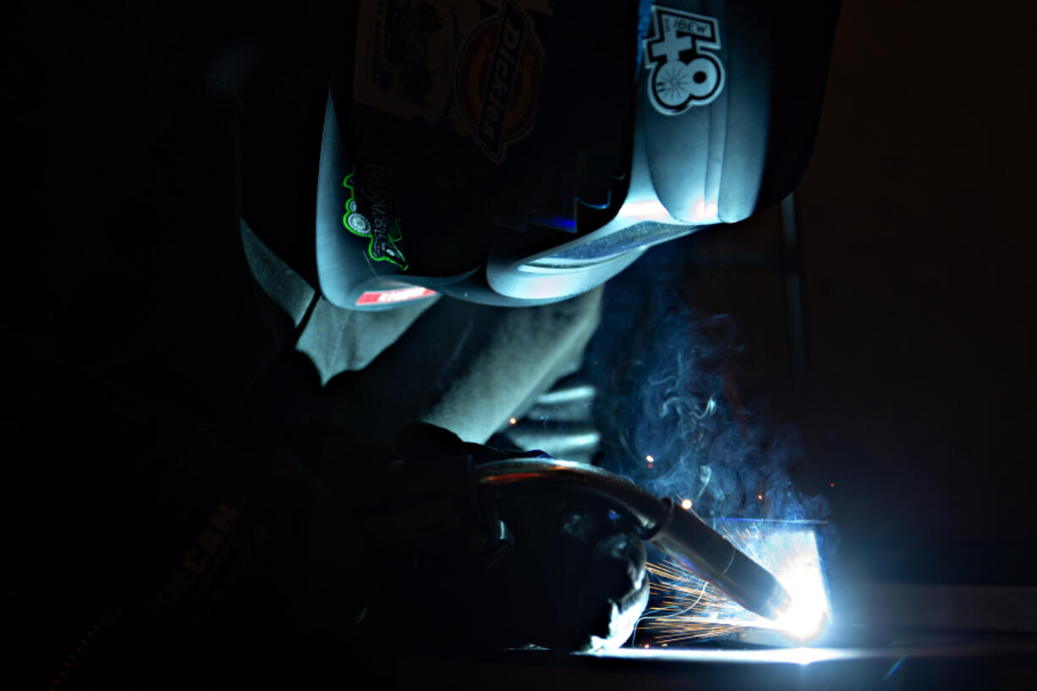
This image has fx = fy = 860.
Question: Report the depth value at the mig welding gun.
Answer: ~49.8 cm

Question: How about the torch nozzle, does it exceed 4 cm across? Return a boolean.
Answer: false

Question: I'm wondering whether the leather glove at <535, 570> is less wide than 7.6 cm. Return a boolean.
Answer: false

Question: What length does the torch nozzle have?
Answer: ~9.3 cm

